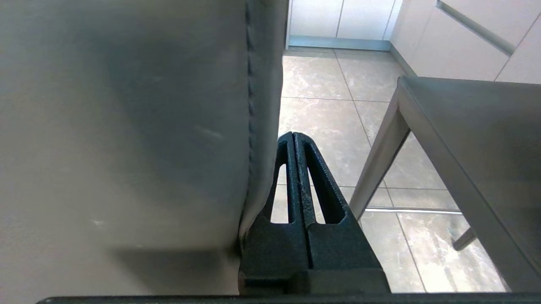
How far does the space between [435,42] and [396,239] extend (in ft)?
3.999

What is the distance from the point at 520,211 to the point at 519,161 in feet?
0.262

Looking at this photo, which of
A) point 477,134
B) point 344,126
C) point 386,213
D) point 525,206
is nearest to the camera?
point 525,206

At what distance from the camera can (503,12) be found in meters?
1.076

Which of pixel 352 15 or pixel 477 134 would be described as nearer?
pixel 477 134

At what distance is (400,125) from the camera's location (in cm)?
53.9

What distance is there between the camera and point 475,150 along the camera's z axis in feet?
1.132

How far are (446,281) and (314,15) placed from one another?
1.623 metres

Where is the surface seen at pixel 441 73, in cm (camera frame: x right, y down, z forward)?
(91.0, -41.6, 144.0)

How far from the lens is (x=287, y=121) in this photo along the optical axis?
1317 millimetres

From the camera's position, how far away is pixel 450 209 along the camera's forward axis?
0.997 m

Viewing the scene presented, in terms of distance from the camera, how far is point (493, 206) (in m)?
0.299

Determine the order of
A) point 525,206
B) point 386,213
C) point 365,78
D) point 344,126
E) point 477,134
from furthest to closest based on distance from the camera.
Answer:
point 365,78 → point 344,126 → point 386,213 → point 477,134 → point 525,206

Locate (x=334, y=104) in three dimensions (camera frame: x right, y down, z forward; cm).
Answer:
(33.4, -24.7, 143.3)

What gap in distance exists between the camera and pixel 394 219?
948 millimetres

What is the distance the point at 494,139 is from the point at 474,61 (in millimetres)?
1139

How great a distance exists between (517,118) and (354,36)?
5.378 ft

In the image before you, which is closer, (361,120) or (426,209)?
(426,209)

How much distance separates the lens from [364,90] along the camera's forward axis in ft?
5.082

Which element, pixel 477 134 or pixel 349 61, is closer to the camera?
pixel 477 134

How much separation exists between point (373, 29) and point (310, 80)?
24.56 inches

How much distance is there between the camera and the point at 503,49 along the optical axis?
1061 mm

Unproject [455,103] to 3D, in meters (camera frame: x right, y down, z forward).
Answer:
(0.285, -0.074, 0.418)
